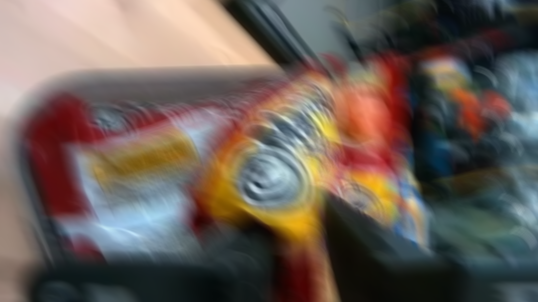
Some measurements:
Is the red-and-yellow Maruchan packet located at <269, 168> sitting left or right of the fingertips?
Left

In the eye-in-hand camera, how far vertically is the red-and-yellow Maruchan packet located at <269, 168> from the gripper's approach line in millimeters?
23 millimeters up

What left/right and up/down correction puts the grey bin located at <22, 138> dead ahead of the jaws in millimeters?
90 millimeters left, then 31 millimeters up

